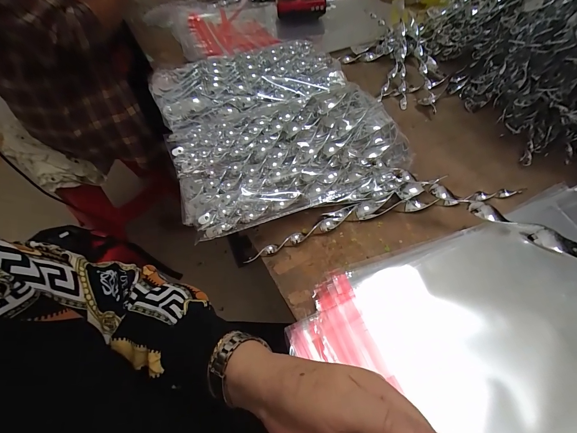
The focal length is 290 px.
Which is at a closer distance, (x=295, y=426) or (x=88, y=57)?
(x=295, y=426)

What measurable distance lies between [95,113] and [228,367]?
70.1 centimetres

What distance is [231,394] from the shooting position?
0.230 meters

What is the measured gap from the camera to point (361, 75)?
2.077ft

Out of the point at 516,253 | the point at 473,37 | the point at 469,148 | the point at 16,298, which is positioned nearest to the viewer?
the point at 16,298

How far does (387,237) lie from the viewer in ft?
1.234

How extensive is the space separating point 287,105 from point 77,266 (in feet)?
1.074

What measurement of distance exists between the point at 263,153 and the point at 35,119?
2.165ft

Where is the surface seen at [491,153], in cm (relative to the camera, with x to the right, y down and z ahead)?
(32.4, -10.1, 46.9)

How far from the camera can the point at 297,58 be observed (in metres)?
0.531

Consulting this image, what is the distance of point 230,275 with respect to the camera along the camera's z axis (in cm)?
112.7

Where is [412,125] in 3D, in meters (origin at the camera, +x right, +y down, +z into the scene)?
(0.212, -0.156, 0.503)

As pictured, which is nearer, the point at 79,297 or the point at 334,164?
the point at 79,297

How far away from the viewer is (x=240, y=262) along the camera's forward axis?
111.9cm

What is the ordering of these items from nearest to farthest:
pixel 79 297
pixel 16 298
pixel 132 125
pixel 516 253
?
pixel 16 298 → pixel 79 297 → pixel 516 253 → pixel 132 125

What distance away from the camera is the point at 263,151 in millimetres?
371

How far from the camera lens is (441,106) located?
1.761 ft

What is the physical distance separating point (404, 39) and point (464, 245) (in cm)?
50.2

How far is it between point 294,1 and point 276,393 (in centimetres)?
82.3

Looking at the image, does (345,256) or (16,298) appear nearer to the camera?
(16,298)

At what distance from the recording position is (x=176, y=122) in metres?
0.429

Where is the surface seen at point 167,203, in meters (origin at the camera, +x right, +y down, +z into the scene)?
(-0.488, -0.053, 1.177)

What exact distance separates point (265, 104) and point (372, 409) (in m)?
0.417
